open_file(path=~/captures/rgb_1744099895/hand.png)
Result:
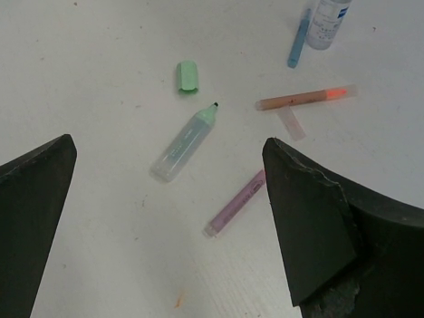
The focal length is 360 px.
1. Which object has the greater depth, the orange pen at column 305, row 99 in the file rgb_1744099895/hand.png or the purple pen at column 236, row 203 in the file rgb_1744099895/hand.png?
the orange pen
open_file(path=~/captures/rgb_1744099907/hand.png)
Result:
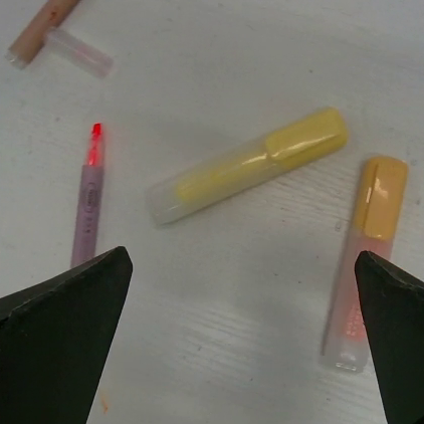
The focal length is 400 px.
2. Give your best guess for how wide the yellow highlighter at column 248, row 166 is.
25 millimetres
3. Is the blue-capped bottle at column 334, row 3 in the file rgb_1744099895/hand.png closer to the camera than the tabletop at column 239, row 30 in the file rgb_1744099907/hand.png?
no
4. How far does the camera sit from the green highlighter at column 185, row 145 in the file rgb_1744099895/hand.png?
363 millimetres
